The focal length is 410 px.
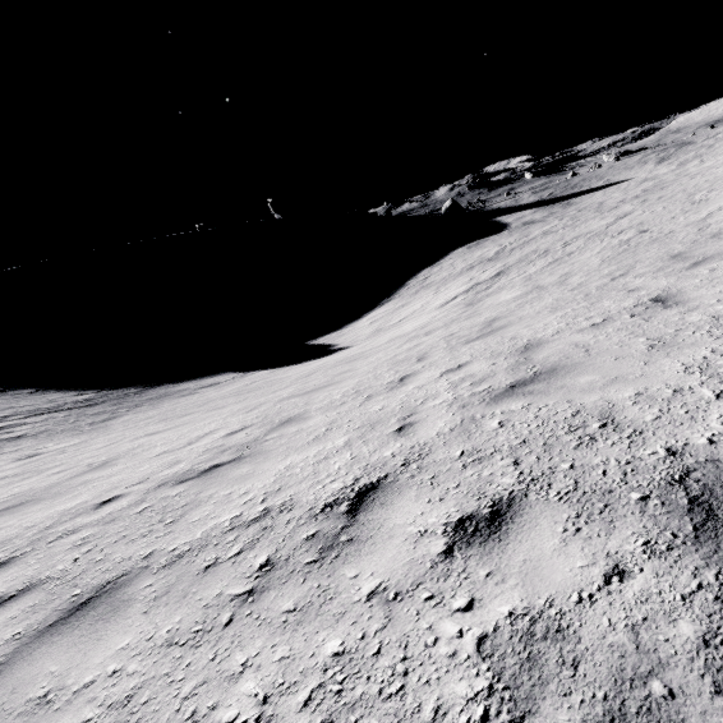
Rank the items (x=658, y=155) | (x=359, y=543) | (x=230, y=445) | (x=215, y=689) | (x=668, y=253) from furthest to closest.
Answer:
(x=658, y=155), (x=668, y=253), (x=230, y=445), (x=359, y=543), (x=215, y=689)

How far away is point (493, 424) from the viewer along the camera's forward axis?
153 inches

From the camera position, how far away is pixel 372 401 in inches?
253

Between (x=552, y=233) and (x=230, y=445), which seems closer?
(x=230, y=445)

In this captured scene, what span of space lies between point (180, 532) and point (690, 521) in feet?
12.8

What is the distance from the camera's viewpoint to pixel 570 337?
583 centimetres

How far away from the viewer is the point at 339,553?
274cm

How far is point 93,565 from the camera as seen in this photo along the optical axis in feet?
12.3

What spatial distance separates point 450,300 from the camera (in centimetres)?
2176

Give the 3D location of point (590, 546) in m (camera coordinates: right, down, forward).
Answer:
(1.17, 0.94, 2.15)

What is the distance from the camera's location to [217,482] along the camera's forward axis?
16.5 feet

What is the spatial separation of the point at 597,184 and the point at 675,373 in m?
62.7

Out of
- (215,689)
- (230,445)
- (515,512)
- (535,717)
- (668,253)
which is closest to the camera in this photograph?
(535,717)

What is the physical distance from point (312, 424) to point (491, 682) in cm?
489

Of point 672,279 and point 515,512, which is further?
point 672,279

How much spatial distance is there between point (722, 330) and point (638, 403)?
6.24ft

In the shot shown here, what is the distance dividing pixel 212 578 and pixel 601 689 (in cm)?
239

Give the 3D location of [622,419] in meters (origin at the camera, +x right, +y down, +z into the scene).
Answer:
(2.04, 0.45, 3.24)

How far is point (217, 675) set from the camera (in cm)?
211

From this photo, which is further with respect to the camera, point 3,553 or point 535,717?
point 3,553

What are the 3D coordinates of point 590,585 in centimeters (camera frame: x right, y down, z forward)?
(105, 102, 193)

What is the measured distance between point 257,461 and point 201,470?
93 cm

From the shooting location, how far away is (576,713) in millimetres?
1472
